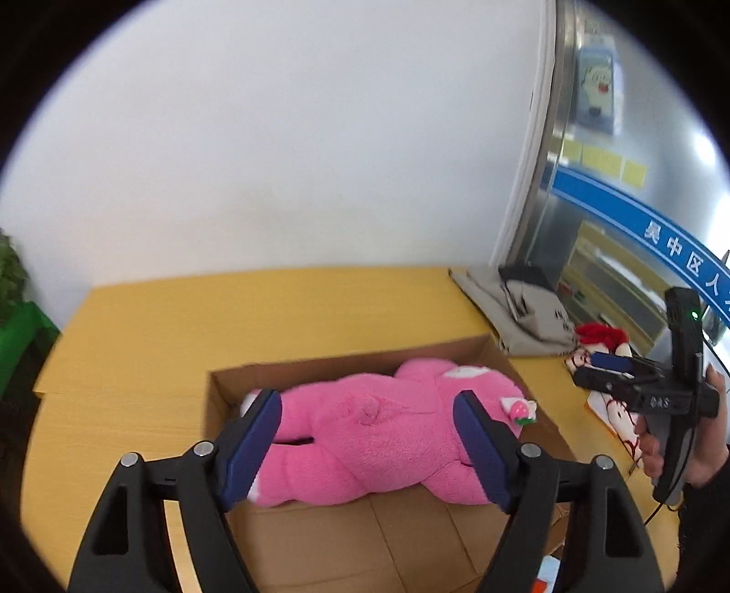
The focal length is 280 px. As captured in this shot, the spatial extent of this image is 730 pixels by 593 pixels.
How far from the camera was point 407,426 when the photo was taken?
0.904 ft

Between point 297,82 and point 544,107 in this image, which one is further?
point 544,107

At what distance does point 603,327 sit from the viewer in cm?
49.4

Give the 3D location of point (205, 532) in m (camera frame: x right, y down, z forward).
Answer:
(-0.038, 0.051, 0.043)

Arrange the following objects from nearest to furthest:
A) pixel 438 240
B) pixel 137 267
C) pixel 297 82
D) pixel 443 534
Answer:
1. pixel 443 534
2. pixel 297 82
3. pixel 137 267
4. pixel 438 240

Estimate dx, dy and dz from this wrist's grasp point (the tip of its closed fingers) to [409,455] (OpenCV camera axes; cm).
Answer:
(4.4, 11.0, 13.3)

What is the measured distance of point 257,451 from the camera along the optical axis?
8.7 centimetres

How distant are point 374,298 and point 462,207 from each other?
398mm

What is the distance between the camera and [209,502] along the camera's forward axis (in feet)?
0.171

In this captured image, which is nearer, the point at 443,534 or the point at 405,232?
the point at 443,534

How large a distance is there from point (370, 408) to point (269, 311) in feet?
1.230

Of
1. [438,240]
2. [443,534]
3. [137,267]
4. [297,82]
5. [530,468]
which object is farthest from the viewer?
[438,240]

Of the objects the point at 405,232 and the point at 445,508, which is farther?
the point at 405,232

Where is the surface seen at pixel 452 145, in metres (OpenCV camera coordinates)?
(0.228, -0.454, 0.624)

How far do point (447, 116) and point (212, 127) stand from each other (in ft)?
1.854

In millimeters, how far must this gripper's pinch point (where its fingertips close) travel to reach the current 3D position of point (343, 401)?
169

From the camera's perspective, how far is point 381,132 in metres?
0.562

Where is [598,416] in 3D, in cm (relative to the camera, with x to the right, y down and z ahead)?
(50.0, 21.6, 42.1)

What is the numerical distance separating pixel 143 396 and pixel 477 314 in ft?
2.404

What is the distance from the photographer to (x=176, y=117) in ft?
1.265

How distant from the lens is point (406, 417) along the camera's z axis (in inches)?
11.06

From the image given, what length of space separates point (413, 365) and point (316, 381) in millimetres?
139

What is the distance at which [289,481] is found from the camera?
0.837 ft

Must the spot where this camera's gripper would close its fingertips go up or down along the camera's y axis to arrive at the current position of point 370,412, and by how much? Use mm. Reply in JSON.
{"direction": "down", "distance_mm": 61}

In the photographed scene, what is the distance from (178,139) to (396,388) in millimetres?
659

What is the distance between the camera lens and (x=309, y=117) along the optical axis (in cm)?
49.7

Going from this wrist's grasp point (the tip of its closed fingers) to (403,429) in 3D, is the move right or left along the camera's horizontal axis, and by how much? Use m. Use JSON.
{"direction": "right", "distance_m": 0.038}
